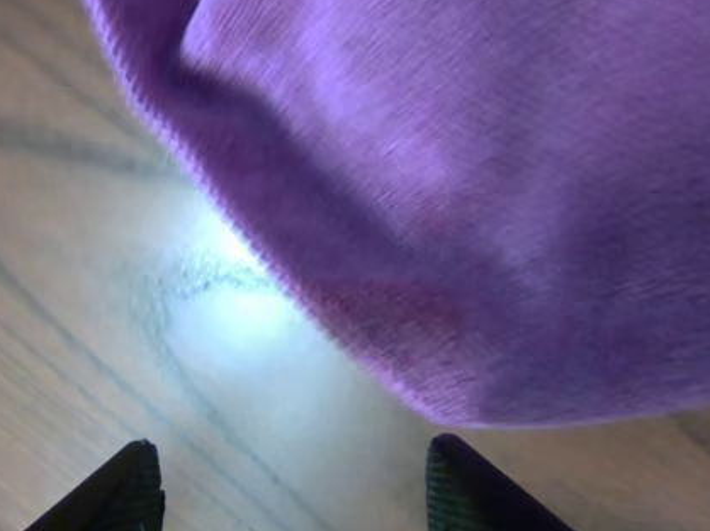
<question>Depth estimate for the purple cloth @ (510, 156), please. Give it in cm.</question>
<answer>11.2</answer>
<question>How much left-right adjustment before the fingers are lined up with the purple cloth? Give it in cm. Count left as positive.</question>
<answer>-4.6</answer>
